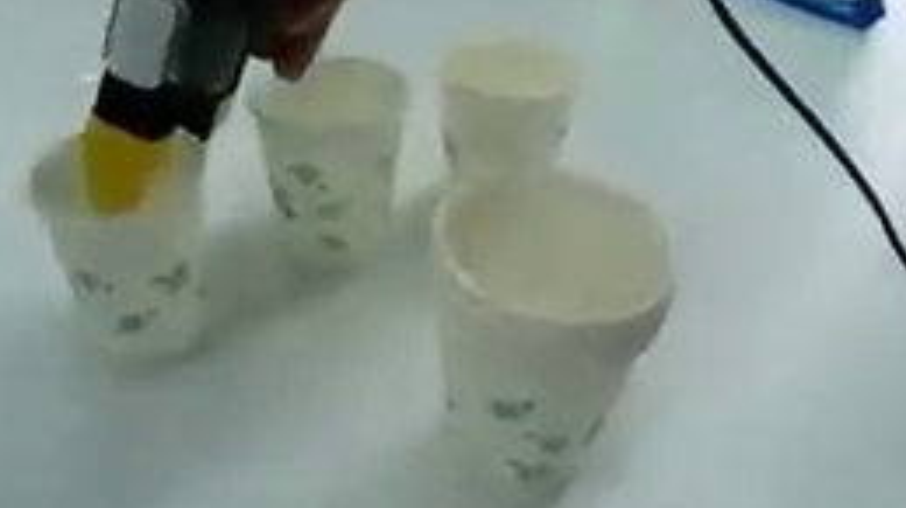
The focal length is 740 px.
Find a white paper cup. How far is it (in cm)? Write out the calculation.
Pixel: (554, 257)
Opposite edges: (549, 172), (566, 476)
Apparent size = √((566 - 549)² + (476 - 172)²) = 304 px
Actual size ≈ 10.6 cm
Distance = focal length · actual size / apparent size = 740 · 10.6 / 304 = 25.8 cm
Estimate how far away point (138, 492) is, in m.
0.25
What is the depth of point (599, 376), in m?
0.22
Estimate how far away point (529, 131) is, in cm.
35.3
